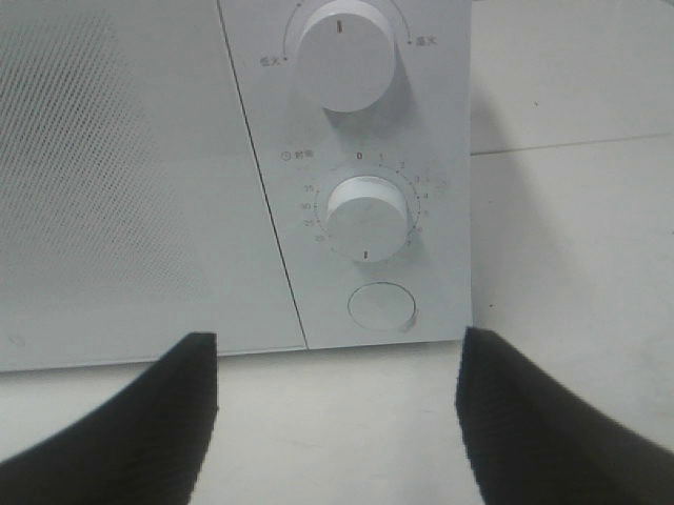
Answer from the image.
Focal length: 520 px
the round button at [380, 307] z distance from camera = 11.1in
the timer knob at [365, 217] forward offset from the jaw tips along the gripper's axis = 4.5in
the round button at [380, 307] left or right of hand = right
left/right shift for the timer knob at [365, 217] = 0.6in to the right
